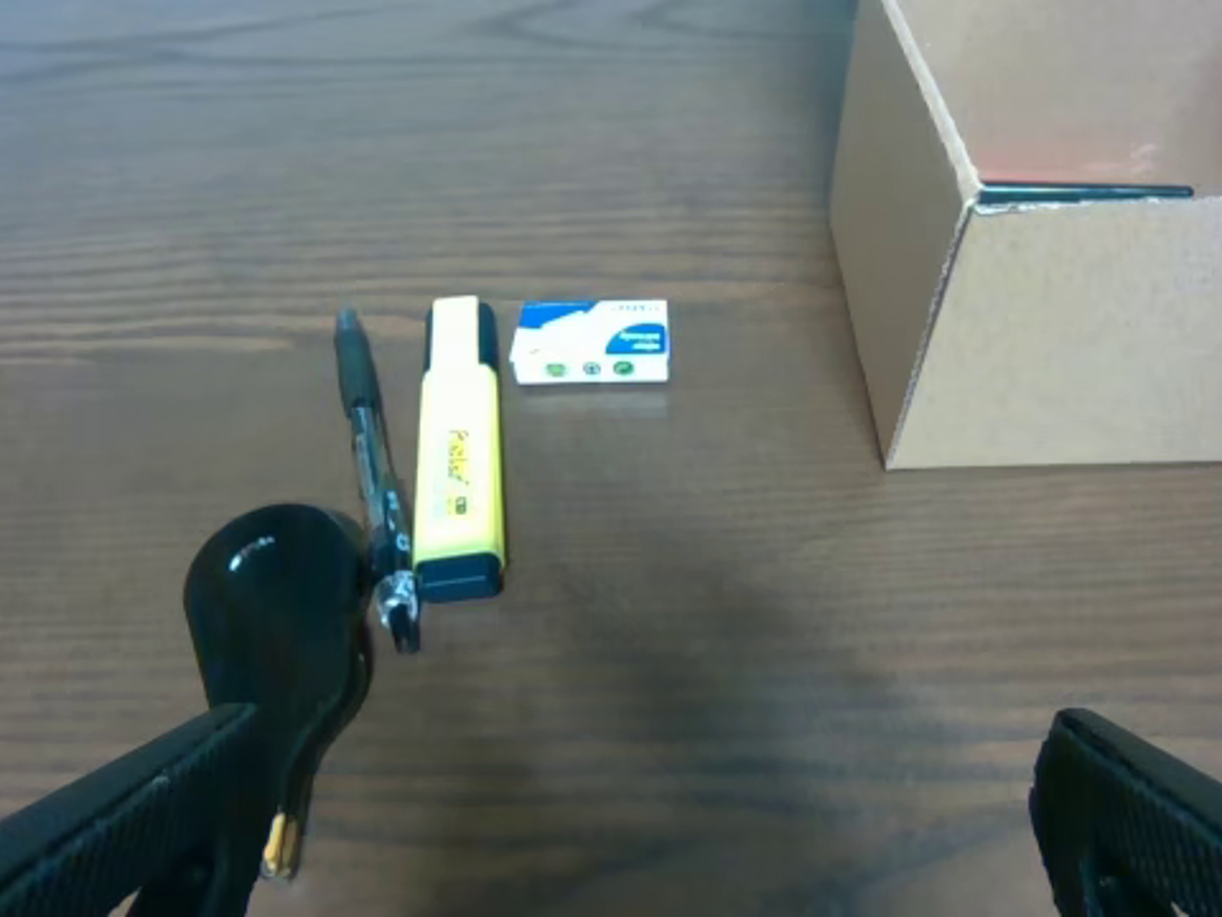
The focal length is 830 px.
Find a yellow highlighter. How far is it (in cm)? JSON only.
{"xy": [456, 462], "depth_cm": 24.9}
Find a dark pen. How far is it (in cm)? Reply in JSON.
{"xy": [395, 602], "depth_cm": 22.5}
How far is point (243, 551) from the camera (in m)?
0.228
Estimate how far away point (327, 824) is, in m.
0.200
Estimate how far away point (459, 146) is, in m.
0.383
